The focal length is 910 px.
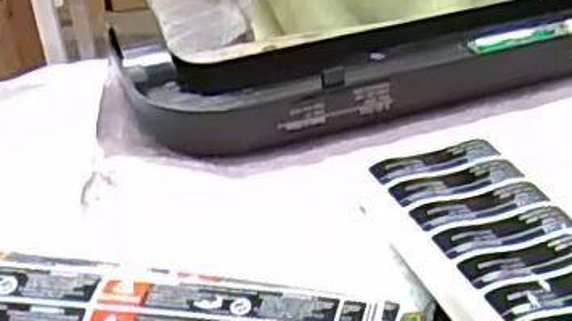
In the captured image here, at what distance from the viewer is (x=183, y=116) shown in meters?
0.624

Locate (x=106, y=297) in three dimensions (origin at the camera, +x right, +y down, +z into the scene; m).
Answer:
(-0.088, 0.068, 0.458)

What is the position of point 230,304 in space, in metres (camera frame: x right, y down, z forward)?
(-0.027, 0.070, 0.447)

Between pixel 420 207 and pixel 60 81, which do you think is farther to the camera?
pixel 60 81

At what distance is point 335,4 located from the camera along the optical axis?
0.981m

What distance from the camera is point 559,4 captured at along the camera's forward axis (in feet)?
2.608

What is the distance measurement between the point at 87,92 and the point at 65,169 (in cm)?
12.8

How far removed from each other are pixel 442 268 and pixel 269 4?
63.0 centimetres

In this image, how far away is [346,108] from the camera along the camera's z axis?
61.4 cm

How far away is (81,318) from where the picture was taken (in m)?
0.453

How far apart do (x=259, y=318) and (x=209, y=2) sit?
203.3 centimetres

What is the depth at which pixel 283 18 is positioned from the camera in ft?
3.396

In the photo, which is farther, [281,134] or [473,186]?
[281,134]

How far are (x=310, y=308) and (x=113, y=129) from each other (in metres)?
0.281

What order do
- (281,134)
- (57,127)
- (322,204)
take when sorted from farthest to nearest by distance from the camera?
(57,127), (281,134), (322,204)

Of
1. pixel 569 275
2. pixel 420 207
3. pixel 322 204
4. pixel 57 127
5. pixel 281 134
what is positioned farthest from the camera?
pixel 57 127

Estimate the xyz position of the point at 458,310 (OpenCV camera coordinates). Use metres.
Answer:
(0.085, 0.074, 0.441)

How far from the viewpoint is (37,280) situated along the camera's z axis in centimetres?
47.5

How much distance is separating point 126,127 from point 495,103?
268 mm

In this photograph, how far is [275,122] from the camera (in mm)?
608

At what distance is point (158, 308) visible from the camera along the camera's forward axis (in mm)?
450

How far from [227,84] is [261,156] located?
0.146m

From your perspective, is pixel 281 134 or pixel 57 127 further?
pixel 57 127
